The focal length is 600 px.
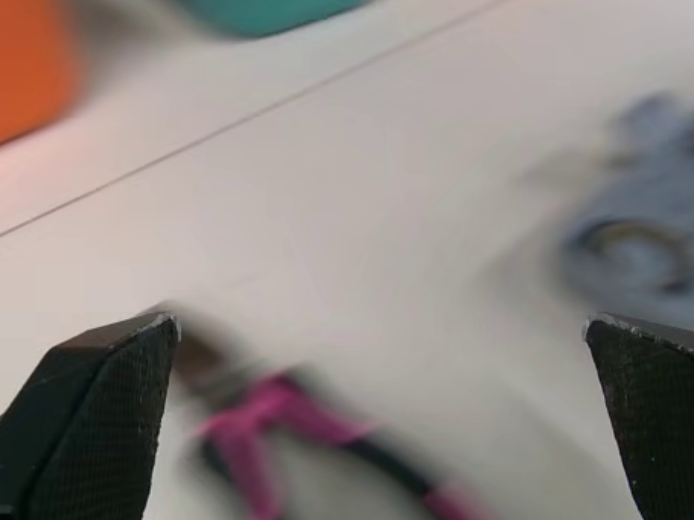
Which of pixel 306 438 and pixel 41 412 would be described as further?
pixel 306 438

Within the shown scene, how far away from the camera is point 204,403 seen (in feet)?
0.669

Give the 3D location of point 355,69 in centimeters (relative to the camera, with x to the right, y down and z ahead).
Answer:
(0.5, -12.5, 39.9)

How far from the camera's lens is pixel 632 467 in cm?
8.9

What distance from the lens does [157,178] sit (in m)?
0.323

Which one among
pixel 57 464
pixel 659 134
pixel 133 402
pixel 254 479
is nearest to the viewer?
pixel 57 464

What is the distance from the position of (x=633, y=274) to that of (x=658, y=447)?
17.0 centimetres

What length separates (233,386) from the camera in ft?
0.681

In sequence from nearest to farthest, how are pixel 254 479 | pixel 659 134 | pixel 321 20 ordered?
pixel 254 479 → pixel 659 134 → pixel 321 20

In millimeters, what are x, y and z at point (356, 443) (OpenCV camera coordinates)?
(3, 59, 190)

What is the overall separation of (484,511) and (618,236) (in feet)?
0.445

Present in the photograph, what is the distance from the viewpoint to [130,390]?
0.079 meters

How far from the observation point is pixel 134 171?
0.328 m

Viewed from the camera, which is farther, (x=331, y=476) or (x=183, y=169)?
(x=183, y=169)

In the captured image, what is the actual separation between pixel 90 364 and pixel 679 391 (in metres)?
0.074

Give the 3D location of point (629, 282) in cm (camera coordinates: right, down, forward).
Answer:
(10.9, 0.9, 23.3)

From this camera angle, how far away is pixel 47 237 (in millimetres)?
292

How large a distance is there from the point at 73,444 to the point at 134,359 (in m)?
0.020

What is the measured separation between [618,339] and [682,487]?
25 mm

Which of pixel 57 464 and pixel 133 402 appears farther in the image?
pixel 133 402

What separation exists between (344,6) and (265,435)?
1.177 feet

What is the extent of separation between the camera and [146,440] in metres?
0.084

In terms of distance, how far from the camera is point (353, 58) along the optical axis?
0.409 metres
